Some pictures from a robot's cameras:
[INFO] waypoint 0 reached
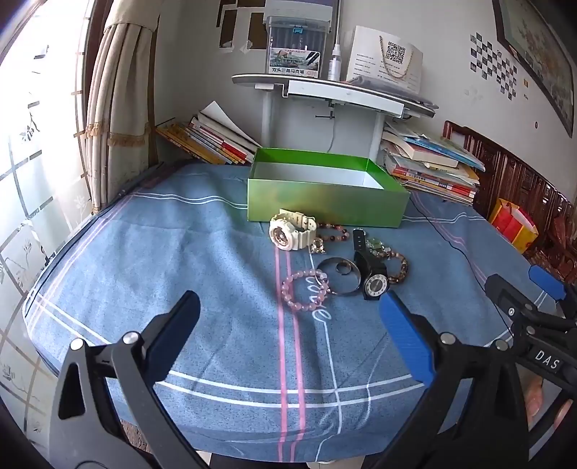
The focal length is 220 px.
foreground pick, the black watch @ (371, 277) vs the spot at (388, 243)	black watch @ (371, 277)
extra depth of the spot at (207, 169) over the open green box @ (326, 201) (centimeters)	18.1
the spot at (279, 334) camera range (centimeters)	19.3
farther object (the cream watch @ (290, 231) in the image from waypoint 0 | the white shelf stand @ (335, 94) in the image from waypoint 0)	white shelf stand
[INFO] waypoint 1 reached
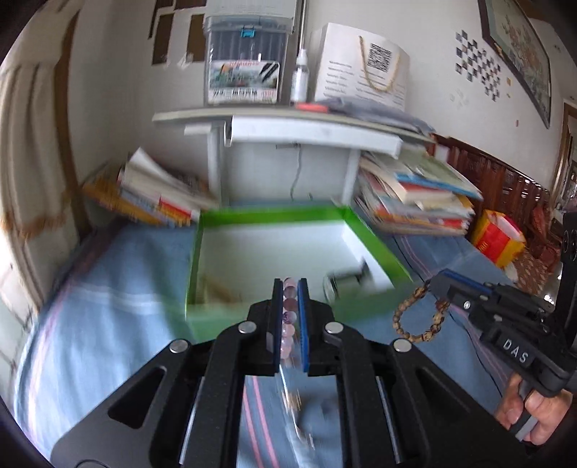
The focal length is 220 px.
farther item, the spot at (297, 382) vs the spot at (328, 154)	spot at (328, 154)
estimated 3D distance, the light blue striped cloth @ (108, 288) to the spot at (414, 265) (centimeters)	56.3
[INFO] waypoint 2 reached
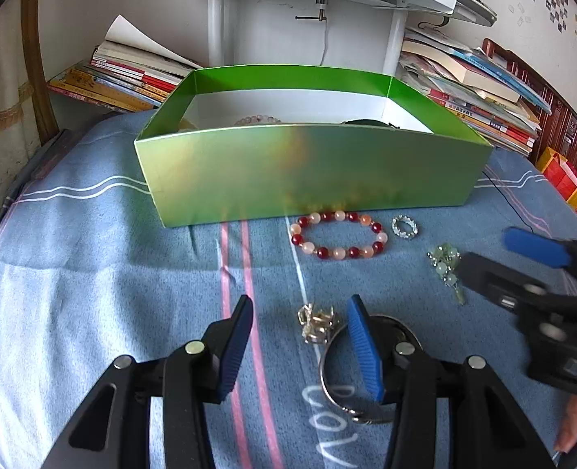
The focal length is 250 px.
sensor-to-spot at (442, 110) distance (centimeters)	21.1
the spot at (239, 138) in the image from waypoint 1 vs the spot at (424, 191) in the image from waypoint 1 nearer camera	spot at (239, 138) in the image from waypoint 1
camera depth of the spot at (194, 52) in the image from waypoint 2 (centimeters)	37.8
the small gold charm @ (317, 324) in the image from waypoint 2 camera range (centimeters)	12.3
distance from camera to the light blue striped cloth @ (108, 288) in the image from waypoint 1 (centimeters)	26.2
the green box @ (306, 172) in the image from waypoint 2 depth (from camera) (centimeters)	15.5
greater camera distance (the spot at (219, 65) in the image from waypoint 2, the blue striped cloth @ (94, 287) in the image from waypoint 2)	spot at (219, 65) in the image from waypoint 2
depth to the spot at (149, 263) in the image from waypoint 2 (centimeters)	14.6
